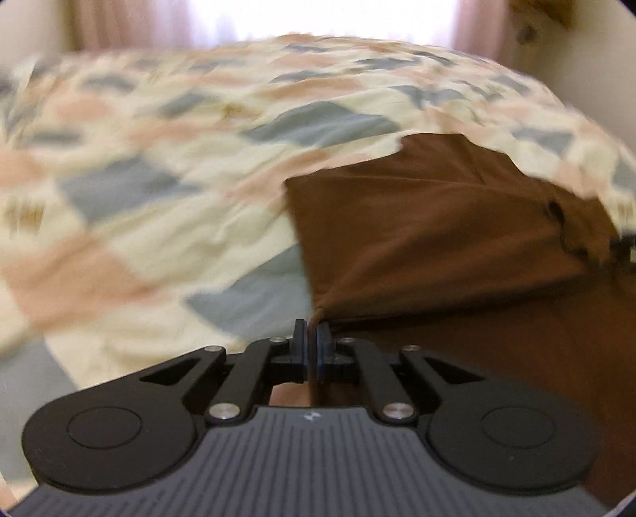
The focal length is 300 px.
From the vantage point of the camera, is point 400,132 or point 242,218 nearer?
point 242,218

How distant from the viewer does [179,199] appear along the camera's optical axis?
26.8 centimetres

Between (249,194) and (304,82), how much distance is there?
0.28 meters

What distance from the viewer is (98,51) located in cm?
102.3

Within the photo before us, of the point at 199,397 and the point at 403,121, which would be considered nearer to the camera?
the point at 199,397

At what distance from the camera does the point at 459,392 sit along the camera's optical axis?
0.201ft

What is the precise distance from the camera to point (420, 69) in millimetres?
530

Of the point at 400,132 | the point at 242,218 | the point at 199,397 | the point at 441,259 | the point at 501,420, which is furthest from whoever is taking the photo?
the point at 400,132

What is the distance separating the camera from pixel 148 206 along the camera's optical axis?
0.842 ft

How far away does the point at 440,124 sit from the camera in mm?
354

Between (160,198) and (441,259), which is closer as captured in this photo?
(441,259)

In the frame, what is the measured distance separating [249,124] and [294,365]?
0.35 metres

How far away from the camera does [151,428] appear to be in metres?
0.05

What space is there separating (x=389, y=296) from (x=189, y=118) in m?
0.38

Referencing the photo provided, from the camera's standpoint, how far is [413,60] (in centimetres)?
58.0

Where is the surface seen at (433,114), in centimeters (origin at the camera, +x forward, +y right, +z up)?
(36.9, 17.4, 20.4)

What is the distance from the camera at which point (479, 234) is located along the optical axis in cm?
22.0

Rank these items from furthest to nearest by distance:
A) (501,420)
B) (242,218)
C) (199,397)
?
(242,218) > (199,397) > (501,420)

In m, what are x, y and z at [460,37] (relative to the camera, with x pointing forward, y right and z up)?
(1.203, 0.845, 1.256)

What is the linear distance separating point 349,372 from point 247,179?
9.48 inches

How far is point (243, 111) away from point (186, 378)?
408 millimetres

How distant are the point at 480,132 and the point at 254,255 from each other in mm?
359

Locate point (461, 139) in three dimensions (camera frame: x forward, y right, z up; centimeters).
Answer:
(32.3, 18.8, 14.8)
